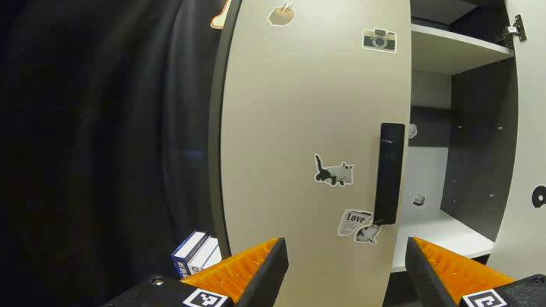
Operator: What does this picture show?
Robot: A gripper with orange-lined fingers faces a light-coloured cabinet door decorated with stickers, with an open shelved compartment on the right and dark fabric on the left.
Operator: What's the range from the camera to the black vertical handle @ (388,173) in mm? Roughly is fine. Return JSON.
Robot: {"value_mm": 257}
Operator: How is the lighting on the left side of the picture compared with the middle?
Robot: Much darker
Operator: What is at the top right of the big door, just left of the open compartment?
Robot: A camera sticker
